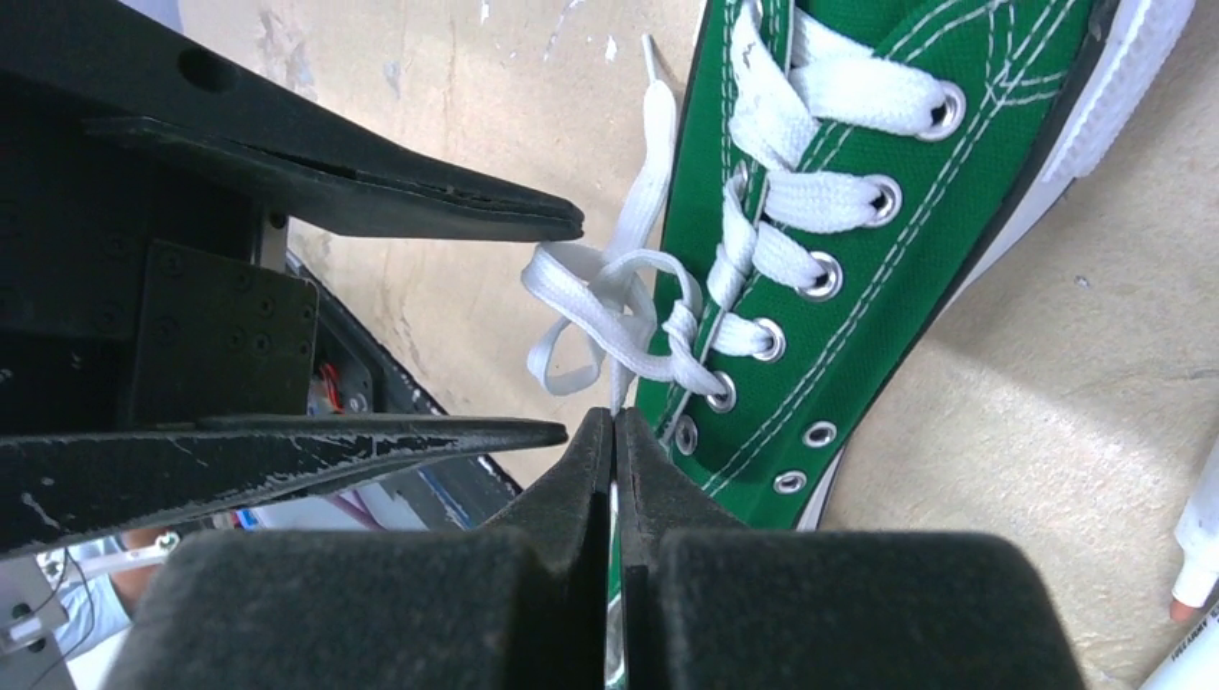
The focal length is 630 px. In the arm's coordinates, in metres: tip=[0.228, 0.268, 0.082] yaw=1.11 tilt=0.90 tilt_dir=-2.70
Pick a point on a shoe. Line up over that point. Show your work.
Shoe: pixel (894, 122)
Spot straight below the gripper: (664, 395)
Offset right in the picture ≈ 0.050 m
Offset up in the picture ≈ 0.068 m
Picture right, in the arm's axes = (cos(yaw), sin(yaw)) = (cos(1.11), sin(1.11)) = (0.445, 0.896)
Picture up, in the arm's axes = (-sin(yaw), cos(yaw)) = (-0.896, 0.445)
Move = offset right × picture right + offset up × picture up = 0.050 × (0.445, 0.896) + 0.068 × (-0.896, 0.445) = (-0.039, 0.075) m
Target = tip + move = (0.228, 0.268) + (-0.039, 0.075) = (0.189, 0.343) m
Distance to move = √((-0.039)² + 0.075²) = 0.085 m
Lined up before the move (within 0.02 m)? 0.085 ≥ 0.02, so no
